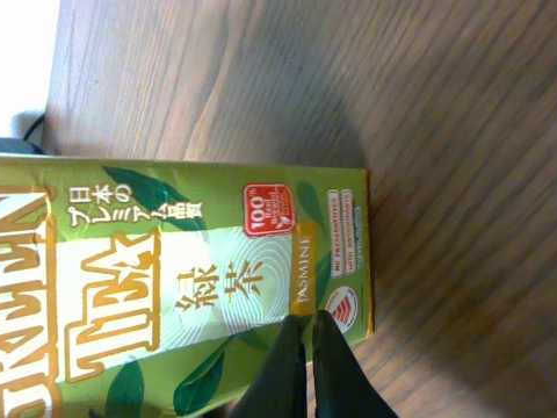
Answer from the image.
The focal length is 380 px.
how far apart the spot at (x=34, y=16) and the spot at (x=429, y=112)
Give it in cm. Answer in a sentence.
Taking depth into account, the spot at (x=34, y=16) and the spot at (x=429, y=112) are 47.5 centimetres apart.

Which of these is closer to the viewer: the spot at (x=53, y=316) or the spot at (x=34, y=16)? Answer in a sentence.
Between the spot at (x=53, y=316) and the spot at (x=34, y=16), the lens is nearest to the spot at (x=53, y=316).

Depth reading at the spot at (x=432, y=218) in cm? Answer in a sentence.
The picture puts the spot at (x=432, y=218) at a depth of 10.3 centimetres.

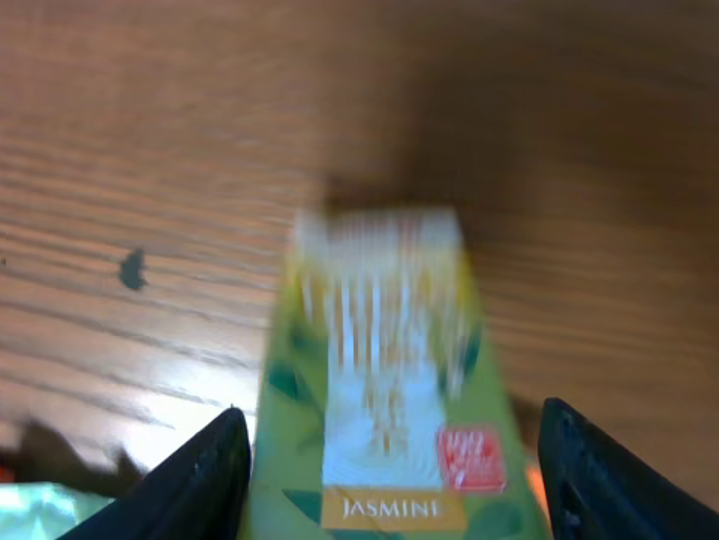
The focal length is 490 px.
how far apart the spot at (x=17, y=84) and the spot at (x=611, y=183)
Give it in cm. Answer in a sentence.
Taking depth into account, the spot at (x=17, y=84) and the spot at (x=611, y=183) are 22.7 centimetres apart.

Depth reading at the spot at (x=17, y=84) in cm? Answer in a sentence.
The picture puts the spot at (x=17, y=84) at a depth of 18.0 centimetres.

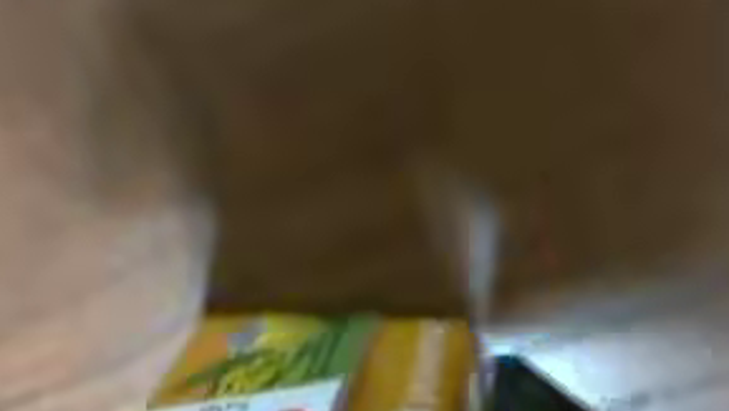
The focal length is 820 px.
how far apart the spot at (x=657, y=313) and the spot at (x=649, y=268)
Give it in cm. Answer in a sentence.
Taking depth into account, the spot at (x=657, y=313) and the spot at (x=649, y=268) are 0.6 centimetres apart.

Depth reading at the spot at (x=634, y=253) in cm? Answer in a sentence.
The picture puts the spot at (x=634, y=253) at a depth of 10.6 centimetres.

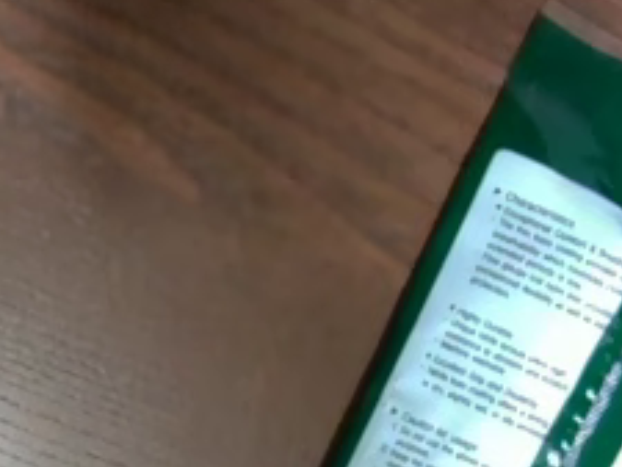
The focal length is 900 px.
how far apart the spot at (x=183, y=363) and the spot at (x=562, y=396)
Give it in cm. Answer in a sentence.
Taking depth into account, the spot at (x=183, y=363) and the spot at (x=562, y=396) are 10.8 centimetres apart.

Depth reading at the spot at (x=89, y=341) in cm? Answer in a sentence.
The picture puts the spot at (x=89, y=341) at a depth of 24.3 centimetres.

